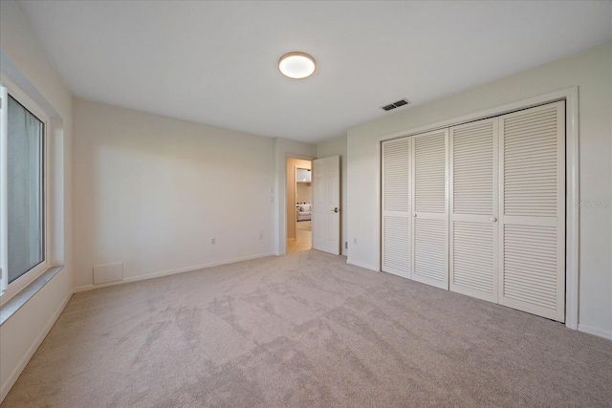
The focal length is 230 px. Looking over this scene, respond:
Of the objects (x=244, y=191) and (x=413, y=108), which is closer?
(x=413, y=108)

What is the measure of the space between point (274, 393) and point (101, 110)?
12.4 ft

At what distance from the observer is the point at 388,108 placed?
3162 mm

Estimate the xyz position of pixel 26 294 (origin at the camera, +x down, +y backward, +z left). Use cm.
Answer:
(68, -169, 209)

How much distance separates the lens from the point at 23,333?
158 centimetres

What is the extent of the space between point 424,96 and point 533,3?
1.29m

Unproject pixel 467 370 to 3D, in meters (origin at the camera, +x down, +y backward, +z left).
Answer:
(1.13, -1.53, -1.09)

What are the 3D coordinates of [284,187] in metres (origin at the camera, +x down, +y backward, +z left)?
(-0.34, -4.67, 0.44)

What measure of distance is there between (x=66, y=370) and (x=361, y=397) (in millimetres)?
1963

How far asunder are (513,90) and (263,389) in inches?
136

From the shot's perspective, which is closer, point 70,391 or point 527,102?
point 70,391

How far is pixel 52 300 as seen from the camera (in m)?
2.11

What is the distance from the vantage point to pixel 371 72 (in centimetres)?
225

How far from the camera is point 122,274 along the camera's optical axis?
3.09 m

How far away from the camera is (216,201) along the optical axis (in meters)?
3.93

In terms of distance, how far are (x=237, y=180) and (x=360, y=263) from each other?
2.66 metres

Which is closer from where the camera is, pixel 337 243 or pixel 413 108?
pixel 413 108

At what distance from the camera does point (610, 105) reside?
6.01 ft

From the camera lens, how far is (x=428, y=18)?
62.8 inches

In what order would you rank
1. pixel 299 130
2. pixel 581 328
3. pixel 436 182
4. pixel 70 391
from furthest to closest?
pixel 299 130, pixel 436 182, pixel 581 328, pixel 70 391

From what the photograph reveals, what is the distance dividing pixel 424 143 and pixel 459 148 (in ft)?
1.46

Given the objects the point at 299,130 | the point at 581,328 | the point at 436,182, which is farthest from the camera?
the point at 299,130

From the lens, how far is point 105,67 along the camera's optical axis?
217cm
